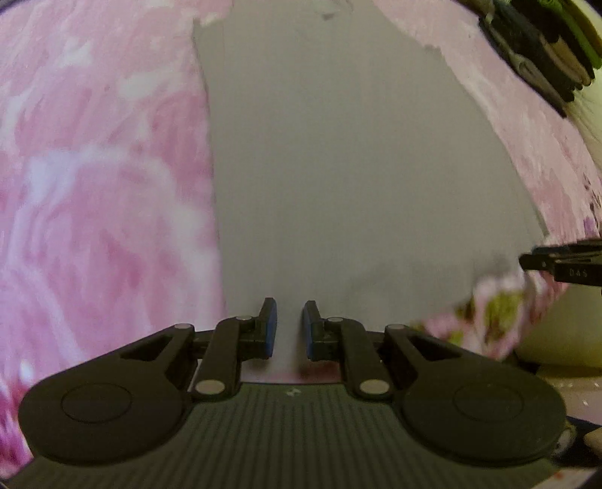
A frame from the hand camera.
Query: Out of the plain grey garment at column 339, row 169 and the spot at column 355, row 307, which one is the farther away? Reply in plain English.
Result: The plain grey garment at column 339, row 169 is the more distant one.
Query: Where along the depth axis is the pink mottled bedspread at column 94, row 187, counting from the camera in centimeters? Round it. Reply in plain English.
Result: Around 15 cm.
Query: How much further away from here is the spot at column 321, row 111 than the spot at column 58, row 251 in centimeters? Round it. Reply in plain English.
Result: 8 cm behind.
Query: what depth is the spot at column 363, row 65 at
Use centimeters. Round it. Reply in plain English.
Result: Around 25 cm.
